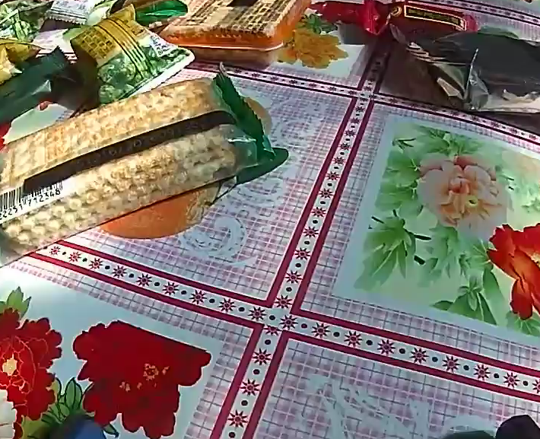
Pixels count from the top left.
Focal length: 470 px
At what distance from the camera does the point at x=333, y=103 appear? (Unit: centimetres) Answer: 20.5 cm
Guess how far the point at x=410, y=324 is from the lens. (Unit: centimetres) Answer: 12.8 cm
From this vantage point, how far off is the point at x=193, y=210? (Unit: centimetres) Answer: 16.3 cm
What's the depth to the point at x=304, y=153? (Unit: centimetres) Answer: 18.1 cm
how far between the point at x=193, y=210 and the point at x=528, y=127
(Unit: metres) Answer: 0.156 m
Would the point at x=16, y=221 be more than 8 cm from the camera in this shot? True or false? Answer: true
